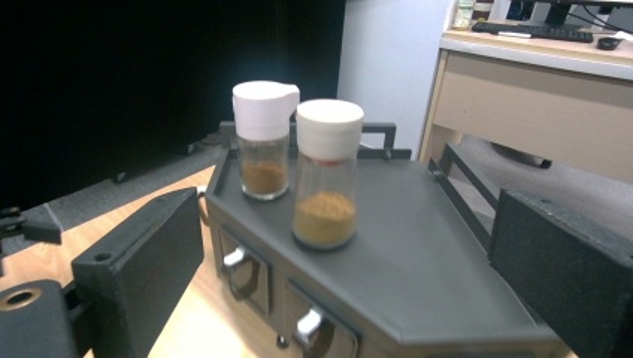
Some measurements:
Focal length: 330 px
Ranking pixel (581, 88) and pixel (406, 158) by depth, the farther comes out as pixel (581, 88).
Between pixel (79, 291) and pixel (520, 145), the object deeper in the scene is pixel (520, 145).
The distance from pixel (520, 145) to pixel (581, 88) is 0.30 metres.
